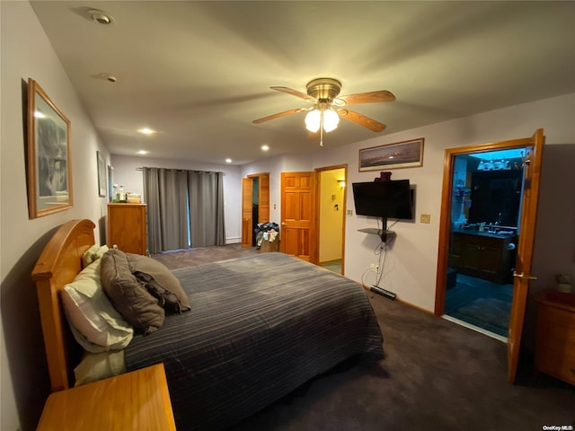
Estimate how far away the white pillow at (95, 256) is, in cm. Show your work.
Edge pixels: (82, 263), (108, 247)
Actual size ≈ 21.5 cm
Size in the image = √((108 − 82)² + (263 − 247)²) = 31 px
Focal length ≈ 240 px
Distance = focal length × actual size ÷ size in the image = 240 × 21.5 ÷ 31 = 166.5 cm
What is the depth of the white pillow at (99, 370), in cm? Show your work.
Edge pixels: (73, 371), (124, 358)
Actual size ≈ 25.8 cm
Size in the image = √((124 − 73)² + (371 − 358)²) = 53 px
Distance = focal length × actual size ÷ size in the image = 240 × 25.8 ÷ 53 = 116.8 cm
